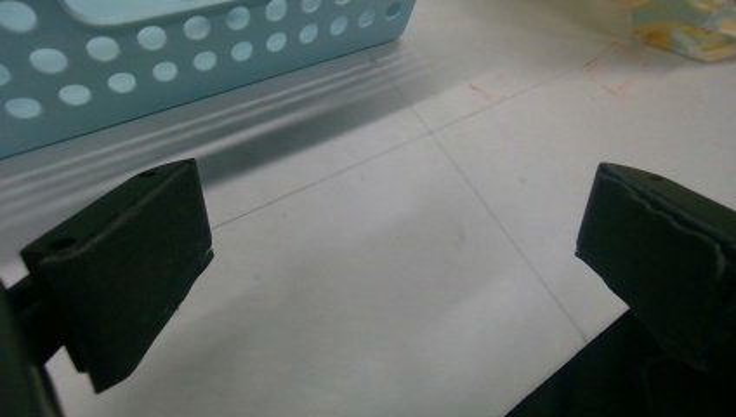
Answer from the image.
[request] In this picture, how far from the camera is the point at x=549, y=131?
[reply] Somewhere near 7.6 in.
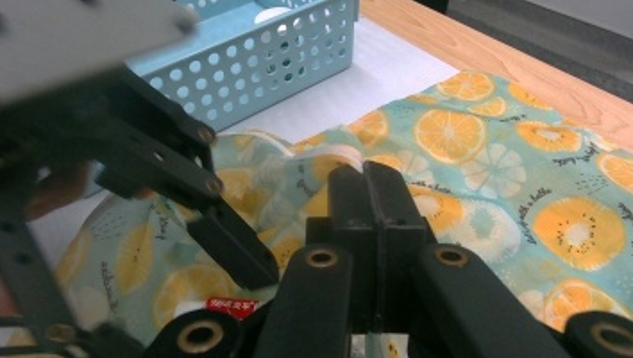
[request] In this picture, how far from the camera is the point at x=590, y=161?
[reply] Somewhere near 10.0 in.
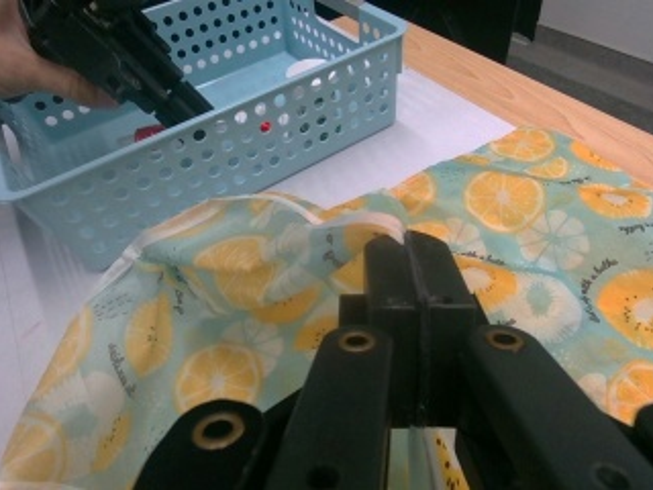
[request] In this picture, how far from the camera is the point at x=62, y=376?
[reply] Somewhere near 8.2 in.
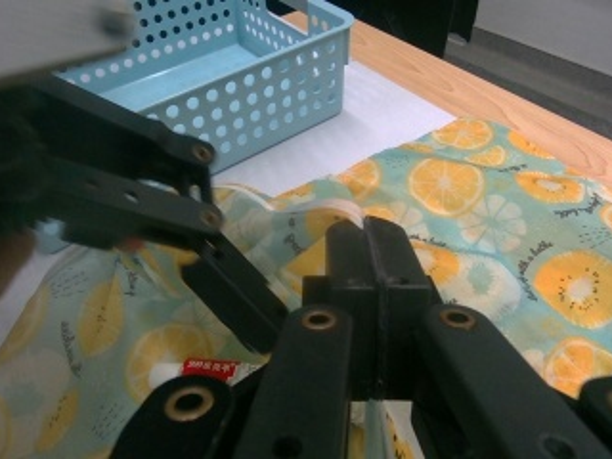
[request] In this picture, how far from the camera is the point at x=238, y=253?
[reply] Somewhere near 4.6 in.
